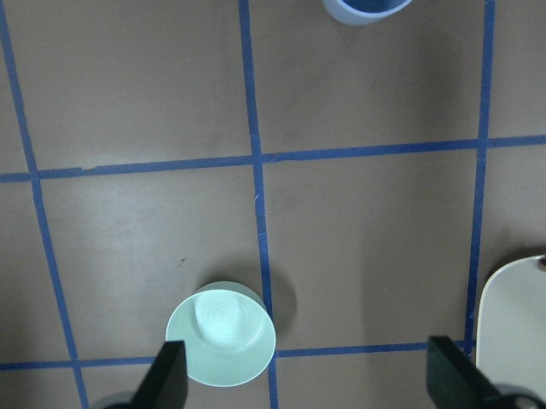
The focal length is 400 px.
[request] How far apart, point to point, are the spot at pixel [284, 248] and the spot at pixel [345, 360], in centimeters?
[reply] 16.3
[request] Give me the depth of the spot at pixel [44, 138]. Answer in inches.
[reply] 16.5
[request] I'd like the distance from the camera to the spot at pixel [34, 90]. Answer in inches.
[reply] 16.0
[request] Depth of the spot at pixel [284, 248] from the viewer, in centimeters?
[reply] 44.4
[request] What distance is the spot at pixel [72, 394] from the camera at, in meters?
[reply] 0.498
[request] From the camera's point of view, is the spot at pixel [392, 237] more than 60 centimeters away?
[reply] no
